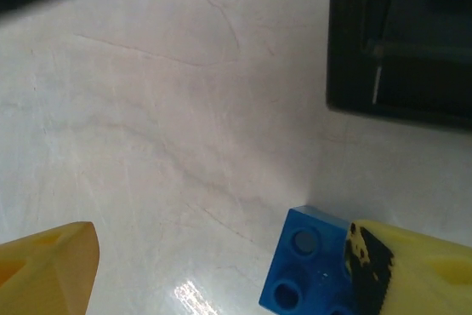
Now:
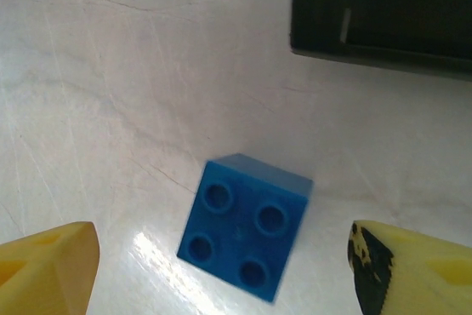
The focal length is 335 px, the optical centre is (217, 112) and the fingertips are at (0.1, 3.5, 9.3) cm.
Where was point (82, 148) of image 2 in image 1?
[135, 186]
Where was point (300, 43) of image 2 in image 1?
[333, 104]
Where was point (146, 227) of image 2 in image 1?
[191, 263]
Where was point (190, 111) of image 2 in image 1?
[234, 156]
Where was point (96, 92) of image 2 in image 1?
[151, 136]
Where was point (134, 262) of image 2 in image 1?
[179, 296]
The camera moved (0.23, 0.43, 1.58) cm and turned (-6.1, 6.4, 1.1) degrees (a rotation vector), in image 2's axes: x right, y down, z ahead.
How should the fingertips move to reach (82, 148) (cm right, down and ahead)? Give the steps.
Same point in image 1: (135, 186)
Lens distortion: small, but the parallax is too slight for a reliable depth
Depth by eye ≈ 16.1 cm
Right of the camera = (x - centre x) · depth / focal length = (82 - 217) · 16.1 / 335 = -6.5 cm
Down from the camera = (y - centre y) · depth / focal length = (148 - 112) · 16.1 / 335 = 1.7 cm
Offset = (right, down, depth) - fingertips = (-6.5, 1.7, 16.1) - (0.1, 3.5, 9.3) = (-6.6, -1.8, 6.8) cm
Between the fingers? no
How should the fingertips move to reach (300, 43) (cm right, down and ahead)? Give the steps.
Same point in image 1: (333, 104)
Lens distortion: small
With the camera's turn undone = (333, 104) rotated by (6.1, -6.4, -1.1) degrees = (293, 67)
Shift in y = 67 - 43 = 24 px
Pixels from centre = 67 - 112 = -45 px
Depth = (focal length · move down - pixels from centre · move ahead) / shift = (335 · 0.43 - (-45) · 1.58) / 24 = (144.05 - (-71.1)) / 24 = 215.15 / 24 = 9.0 cm
Right of the camera = (x - centre x) · depth / focal length = (300 - 217) · 9.0 / 335 = 2.2 cm
Down from the camera = (y - centre y) · depth / focal length = (43 - 112) · 9.0 / 335 = -1.9 cm
Offset = (right, down, depth) - fingertips = (2.2, -1.9, 9.0) - (0.1, 3.5, 9.3) = (2.1, -5.4, -0.3) cm
Between the fingers? no
